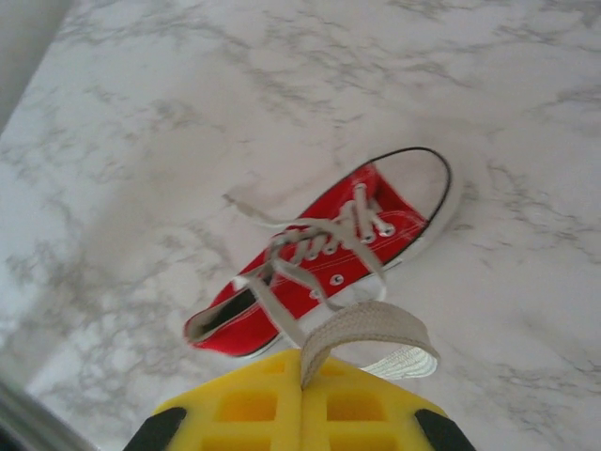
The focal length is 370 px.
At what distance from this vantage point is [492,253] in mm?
289

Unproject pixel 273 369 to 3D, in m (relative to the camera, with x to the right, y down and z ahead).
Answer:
(-0.006, 0.031, 0.081)

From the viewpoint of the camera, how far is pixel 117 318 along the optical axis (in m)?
0.40

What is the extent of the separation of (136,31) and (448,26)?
0.43m

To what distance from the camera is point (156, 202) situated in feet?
1.40

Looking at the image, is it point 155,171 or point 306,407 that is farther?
point 155,171

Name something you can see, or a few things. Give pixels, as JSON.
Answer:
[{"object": "white lace", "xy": [362, 324]}]

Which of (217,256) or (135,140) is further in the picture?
(135,140)

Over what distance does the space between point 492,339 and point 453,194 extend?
0.365ft

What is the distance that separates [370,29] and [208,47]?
0.684 feet

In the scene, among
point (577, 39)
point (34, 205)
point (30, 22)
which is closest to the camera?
point (577, 39)

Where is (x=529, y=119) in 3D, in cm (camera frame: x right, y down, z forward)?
(19.3, -9.1, 30.8)

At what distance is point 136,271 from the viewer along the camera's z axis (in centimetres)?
40.6

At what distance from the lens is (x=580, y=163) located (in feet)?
0.94

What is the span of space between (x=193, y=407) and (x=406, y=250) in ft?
0.79

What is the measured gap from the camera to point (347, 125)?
14.45 inches

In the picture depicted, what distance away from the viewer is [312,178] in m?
0.36

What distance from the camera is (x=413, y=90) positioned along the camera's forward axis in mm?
353
